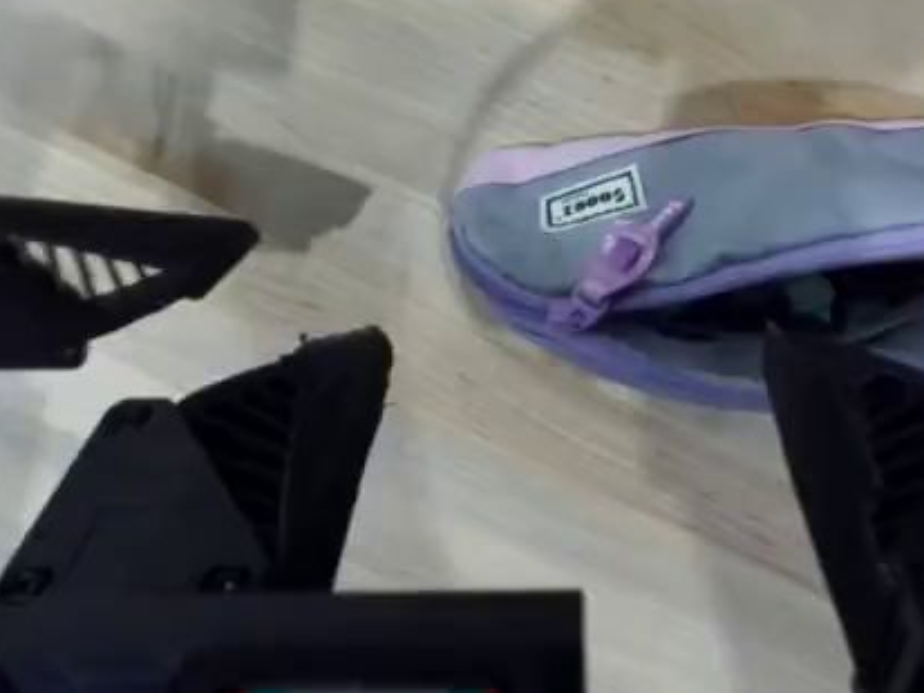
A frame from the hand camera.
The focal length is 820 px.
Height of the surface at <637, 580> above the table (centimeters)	0.0
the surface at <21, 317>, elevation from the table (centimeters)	15.0
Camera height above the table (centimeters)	35.2
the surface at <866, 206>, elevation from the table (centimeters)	8.8
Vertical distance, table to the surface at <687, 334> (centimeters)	7.6
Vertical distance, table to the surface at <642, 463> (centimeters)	0.0
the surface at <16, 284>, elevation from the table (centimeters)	15.1
